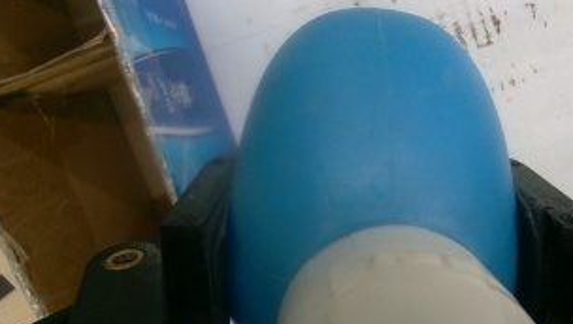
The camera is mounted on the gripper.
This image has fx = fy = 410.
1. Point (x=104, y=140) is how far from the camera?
about 34.8 cm
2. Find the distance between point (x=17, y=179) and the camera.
about 25.2 cm
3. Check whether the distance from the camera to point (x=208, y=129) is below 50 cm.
yes
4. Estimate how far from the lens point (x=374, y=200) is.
about 6.8 cm
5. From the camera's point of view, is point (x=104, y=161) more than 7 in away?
yes
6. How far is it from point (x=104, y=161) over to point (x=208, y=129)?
about 9.7 cm
